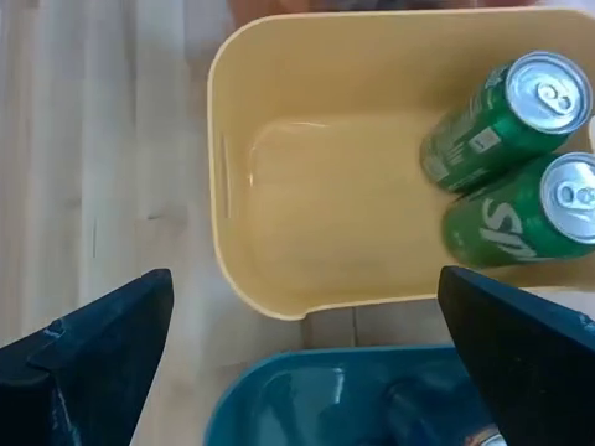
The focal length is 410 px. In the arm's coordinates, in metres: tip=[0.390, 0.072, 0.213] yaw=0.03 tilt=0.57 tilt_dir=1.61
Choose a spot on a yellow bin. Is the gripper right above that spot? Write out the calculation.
Yellow bin: pixel (254, 161)
Going straight down, the gripper lands at: (292, 299)
Error right in the picture ≈ -0.031 m
Error up in the picture ≈ 0.117 m
Picture right, in the arm's axes = (cos(yaw), sin(yaw)) = (cos(0.03), sin(0.03)) = (1.000, 0.030)
Picture up, in the arm's axes = (-sin(yaw), cos(yaw)) = (-0.030, 1.000)
Move = error right * picture right + error up * picture up = -0.031 * (1.000, 0.030) + 0.117 * (-0.030, 1.000) = (-0.035, 0.116) m
New position = tip + move = (0.390, 0.072) + (-0.035, 0.116) = (0.355, 0.188) m
Distance to move = sqrt((-0.035)^2 + 0.116^2) = 0.121 m
Lined up (within 0.02 m)? 0.121 >= 0.02, so no
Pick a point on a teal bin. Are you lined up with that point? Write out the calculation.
Teal bin: pixel (305, 403)
Going straight down, the gripper lands at: (292, 299)
Error right in the picture ≈ 0.012 m
Error up in the picture ≈ -0.078 m
Picture right, in the arm's axes = (cos(yaw), sin(yaw)) = (cos(0.03), sin(0.03)) = (1.000, 0.030)
Picture up, in the arm's axes = (-sin(yaw), cos(yaw)) = (-0.030, 1.000)
Move = error right * picture right + error up * picture up = 0.012 * (1.000, 0.030) + (-0.078) * (-0.030, 1.000) = (0.014, -0.078) m
New position = tip + move = (0.390, 0.072) + (0.014, -0.078) = (0.404, -0.006) m
Distance to move = sqrt(0.014^2 + (-0.078)^2) = 0.079 m
Lined up (within 0.02 m)? 0.079 >= 0.02, so no
